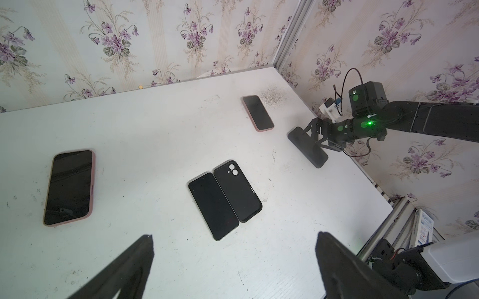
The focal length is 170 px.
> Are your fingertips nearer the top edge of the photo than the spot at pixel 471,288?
Yes
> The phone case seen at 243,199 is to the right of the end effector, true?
Yes
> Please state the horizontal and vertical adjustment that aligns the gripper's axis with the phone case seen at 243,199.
Right: 0.019 metres, down: 0.228 metres
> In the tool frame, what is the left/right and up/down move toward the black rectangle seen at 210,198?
Left: 0.066 metres, down: 0.210 metres
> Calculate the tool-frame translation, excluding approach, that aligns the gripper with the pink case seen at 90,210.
Left: 0.303 metres, down: 0.178 metres
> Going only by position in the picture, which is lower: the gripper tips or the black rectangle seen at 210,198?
The gripper tips
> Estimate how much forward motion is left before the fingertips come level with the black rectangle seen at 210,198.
0.261 metres
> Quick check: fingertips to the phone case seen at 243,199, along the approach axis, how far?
0.275 metres
